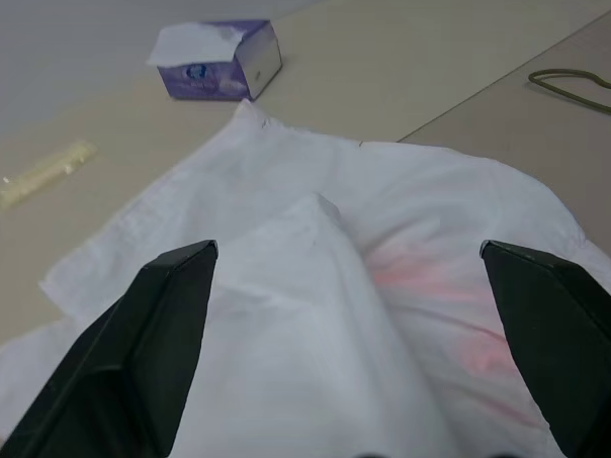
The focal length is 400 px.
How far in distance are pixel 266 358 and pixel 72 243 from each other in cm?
21.8

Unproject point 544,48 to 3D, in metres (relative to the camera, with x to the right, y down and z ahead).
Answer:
(0.256, -0.194, 0.419)

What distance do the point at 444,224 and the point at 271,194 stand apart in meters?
0.137

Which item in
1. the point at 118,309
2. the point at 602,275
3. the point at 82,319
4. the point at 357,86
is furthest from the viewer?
the point at 357,86

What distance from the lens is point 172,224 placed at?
0.307 meters

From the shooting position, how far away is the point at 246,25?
44.7cm

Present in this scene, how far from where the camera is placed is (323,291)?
22.8 centimetres

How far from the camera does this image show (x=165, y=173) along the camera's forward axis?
1.246 ft

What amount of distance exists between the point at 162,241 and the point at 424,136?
0.776 ft

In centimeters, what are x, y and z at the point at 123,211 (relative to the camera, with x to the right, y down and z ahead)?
(-15.8, -1.5, 34.7)

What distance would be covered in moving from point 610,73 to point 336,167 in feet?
0.915

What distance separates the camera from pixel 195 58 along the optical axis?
0.425 metres

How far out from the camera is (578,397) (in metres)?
0.067

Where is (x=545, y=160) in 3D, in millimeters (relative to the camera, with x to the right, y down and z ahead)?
(185, -53, 301)

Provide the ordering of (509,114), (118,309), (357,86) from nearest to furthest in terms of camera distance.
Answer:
1. (118,309)
2. (509,114)
3. (357,86)

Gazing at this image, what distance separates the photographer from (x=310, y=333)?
0.721 ft

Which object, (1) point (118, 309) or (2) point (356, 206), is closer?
(1) point (118, 309)

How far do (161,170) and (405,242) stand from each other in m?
0.249

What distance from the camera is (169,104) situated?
19.01 inches

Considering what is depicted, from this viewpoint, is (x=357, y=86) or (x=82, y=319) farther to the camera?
(x=357, y=86)

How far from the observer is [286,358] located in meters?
0.213

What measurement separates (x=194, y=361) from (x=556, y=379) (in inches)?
2.82

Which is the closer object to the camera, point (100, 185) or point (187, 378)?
point (187, 378)
